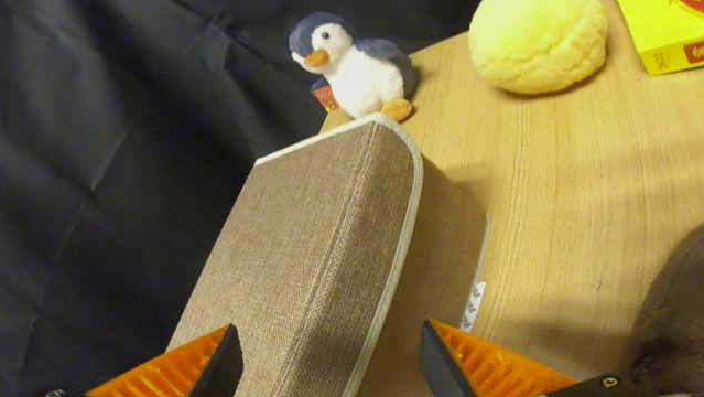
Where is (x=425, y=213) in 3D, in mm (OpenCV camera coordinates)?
(53, 12, 256)

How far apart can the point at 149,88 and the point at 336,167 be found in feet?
2.719

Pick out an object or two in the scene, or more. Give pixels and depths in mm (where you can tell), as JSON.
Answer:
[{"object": "dark grey suede-like shoes", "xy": [699, 301]}, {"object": "storage box", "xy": [318, 267], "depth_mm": 203}, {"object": "small plush penguin", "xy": [354, 65], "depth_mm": 503}, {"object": "wooden table", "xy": [605, 158], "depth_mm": 283}]

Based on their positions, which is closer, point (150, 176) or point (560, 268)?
point (560, 268)

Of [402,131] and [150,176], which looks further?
[150,176]

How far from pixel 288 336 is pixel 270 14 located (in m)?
0.873

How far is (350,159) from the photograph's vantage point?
9.56 inches

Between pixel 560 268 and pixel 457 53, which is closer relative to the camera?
pixel 560 268

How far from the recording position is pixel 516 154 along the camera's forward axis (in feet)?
1.215

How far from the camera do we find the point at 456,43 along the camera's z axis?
55.1 cm

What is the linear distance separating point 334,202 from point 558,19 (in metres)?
0.311

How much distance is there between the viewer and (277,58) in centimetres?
89.2

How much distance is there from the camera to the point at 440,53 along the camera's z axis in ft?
1.887

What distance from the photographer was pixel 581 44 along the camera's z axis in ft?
0.944

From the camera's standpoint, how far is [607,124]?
29.4 cm

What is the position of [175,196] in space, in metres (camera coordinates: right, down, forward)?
(-0.437, -0.001, 0.826)

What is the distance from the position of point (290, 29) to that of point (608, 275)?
34.94 inches

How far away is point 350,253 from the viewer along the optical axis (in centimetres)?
20.6
